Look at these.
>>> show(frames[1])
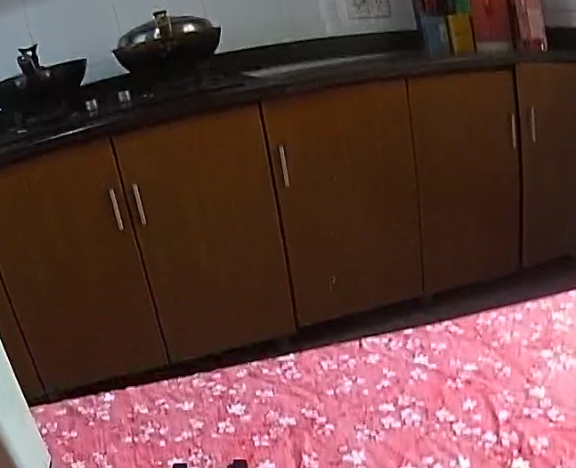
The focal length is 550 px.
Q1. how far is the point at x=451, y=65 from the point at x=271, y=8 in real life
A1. Roughly 0.73 metres in a straight line.

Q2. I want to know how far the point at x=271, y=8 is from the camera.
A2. About 1.90 metres.

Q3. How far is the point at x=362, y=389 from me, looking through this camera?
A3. Depth: 0.39 metres.

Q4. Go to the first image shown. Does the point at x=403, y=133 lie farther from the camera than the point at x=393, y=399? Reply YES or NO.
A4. YES

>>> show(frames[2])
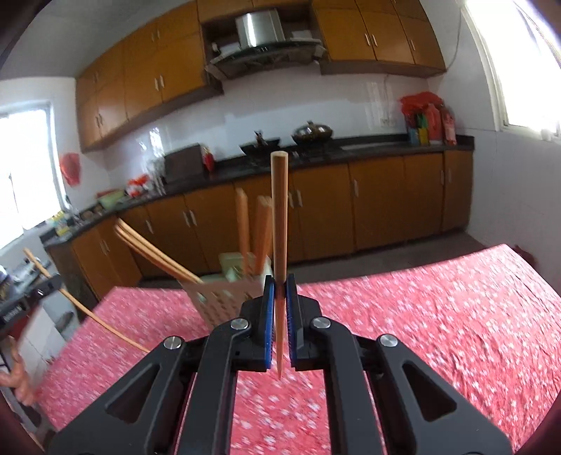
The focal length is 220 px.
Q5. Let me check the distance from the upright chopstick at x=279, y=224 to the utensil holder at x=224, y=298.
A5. Straight line: 0.24 metres.

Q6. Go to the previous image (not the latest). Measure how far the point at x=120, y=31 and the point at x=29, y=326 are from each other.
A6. The distance is about 1.06 metres.

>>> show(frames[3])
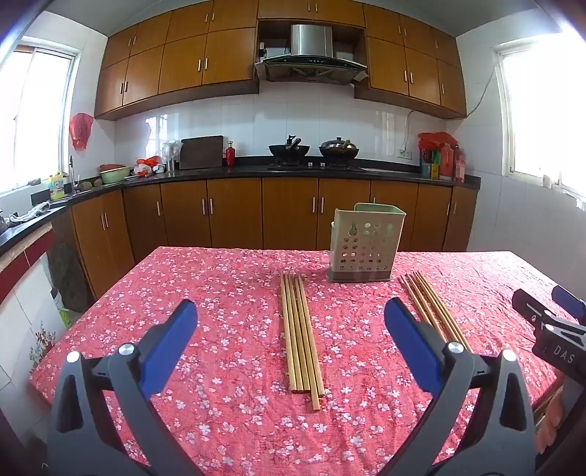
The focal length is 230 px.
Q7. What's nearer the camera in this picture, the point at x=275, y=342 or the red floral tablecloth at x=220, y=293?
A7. I'd say the point at x=275, y=342.

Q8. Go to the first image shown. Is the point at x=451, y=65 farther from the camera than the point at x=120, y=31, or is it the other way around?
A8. The point at x=120, y=31 is the more distant one.

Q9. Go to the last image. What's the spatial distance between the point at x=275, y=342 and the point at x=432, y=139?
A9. Estimated: 2.36 metres.

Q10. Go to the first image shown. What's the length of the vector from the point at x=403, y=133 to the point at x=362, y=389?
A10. Around 1.24 metres, point to point.

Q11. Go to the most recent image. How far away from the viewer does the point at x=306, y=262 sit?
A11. Close to 0.51 metres.

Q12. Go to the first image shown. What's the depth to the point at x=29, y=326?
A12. About 1.39 metres.

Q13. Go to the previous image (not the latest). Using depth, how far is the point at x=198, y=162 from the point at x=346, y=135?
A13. roughly 1.38 metres

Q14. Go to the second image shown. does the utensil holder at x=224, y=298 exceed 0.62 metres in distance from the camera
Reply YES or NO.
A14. NO

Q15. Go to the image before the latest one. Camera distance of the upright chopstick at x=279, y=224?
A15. 0.10 metres from the camera.

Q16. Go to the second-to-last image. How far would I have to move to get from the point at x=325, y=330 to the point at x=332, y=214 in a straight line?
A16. Estimated: 1.45 metres.

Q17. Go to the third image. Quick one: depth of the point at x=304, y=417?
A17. Estimated at 0.18 metres.

